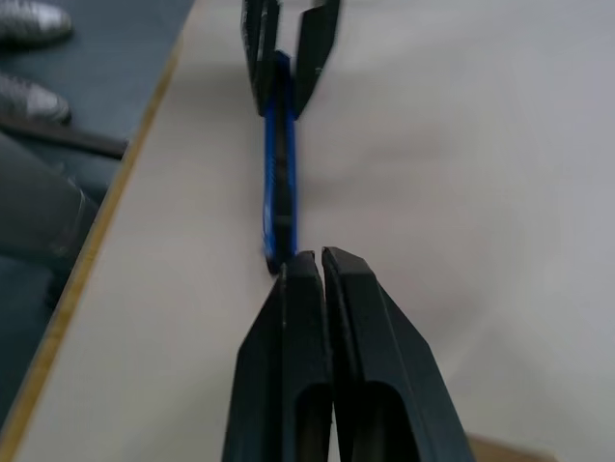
1. I want to know how far the spot at pixel (101, 305) is from the camera. Use centimeters. Digits only.
14.3
2. Given the spot at pixel (385, 348) and the spot at pixel (278, 243), return the one closer to the camera.
spot at pixel (385, 348)
3. Identify whichever of the spot at pixel (313, 298) and the spot at pixel (89, 338) lies farther from the camera.
spot at pixel (89, 338)
4. Taking 3.8 centimetres as the threshold, is the spot at pixel (321, 330) beyond it from the camera? Answer yes or no.
yes
